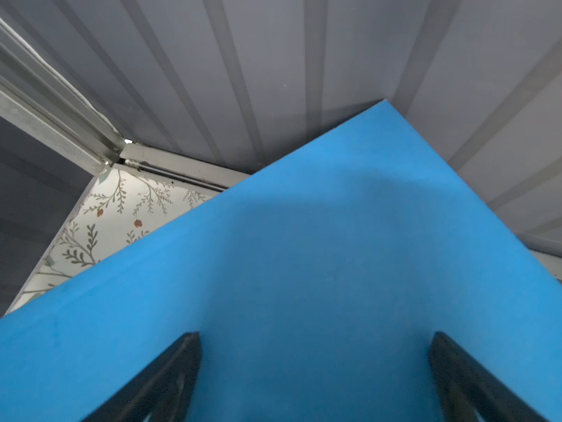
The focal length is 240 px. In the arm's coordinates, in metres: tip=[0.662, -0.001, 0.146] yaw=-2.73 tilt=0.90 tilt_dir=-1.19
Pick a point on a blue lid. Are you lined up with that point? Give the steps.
Blue lid: pixel (339, 238)
Going straight down, the gripper lands at: (312, 343)
Error right in the picture ≈ 0.014 m
Error up in the picture ≈ 0.044 m
Picture right, in the arm's axes = (cos(yaw), sin(yaw)) = (cos(-2.73), sin(-2.73)) = (-0.916, -0.400)
Picture up, in the arm's axes = (-sin(yaw), cos(yaw)) = (0.400, -0.916)
Move = error right * picture right + error up * picture up = 0.014 * (-0.916, -0.400) + 0.044 * (0.400, -0.916) = (0.005, -0.046) m
Goal = tip + move = (0.662, -0.001) + (0.005, -0.046) = (0.667, -0.047) m
Length of the move = sqrt(0.005^2 + (-0.046)^2) = 0.046 m
Lined up (within 0.02 m)? 0.046 >= 0.02, so no
